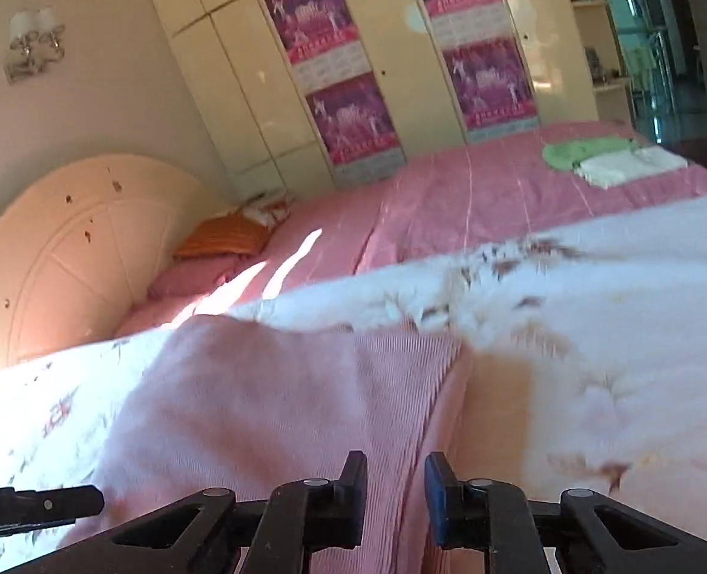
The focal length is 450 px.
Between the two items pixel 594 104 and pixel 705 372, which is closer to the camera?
pixel 705 372

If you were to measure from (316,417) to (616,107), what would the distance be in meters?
2.81

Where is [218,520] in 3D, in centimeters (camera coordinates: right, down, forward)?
(-2.7, 4.4, 7.6)

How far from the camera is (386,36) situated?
213.0 cm

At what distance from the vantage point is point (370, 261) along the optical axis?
1110mm

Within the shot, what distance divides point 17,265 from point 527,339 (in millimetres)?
1525

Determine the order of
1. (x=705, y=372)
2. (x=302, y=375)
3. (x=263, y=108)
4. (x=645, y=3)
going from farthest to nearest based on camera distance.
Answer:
(x=645, y=3)
(x=263, y=108)
(x=302, y=375)
(x=705, y=372)

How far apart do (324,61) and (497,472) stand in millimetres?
2449

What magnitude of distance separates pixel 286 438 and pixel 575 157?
132.2 centimetres

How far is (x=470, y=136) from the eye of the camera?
231.5 cm

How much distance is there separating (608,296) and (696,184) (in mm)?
924

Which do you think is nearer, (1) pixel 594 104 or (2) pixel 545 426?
(2) pixel 545 426

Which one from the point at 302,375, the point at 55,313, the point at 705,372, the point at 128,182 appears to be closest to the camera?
the point at 705,372

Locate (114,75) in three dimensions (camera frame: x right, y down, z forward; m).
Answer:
(-1.181, -1.075, 1.832)

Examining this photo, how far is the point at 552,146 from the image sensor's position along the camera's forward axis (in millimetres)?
1401

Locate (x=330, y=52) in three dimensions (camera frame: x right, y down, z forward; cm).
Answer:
(-14.9, -127.8, 221.7)

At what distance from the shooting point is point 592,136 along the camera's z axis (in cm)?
145.3

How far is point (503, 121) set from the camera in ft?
7.35

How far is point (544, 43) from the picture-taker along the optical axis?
1987 mm

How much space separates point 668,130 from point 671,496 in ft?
13.54

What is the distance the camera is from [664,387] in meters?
0.20

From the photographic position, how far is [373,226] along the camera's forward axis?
1.51 m

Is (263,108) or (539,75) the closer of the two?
(539,75)
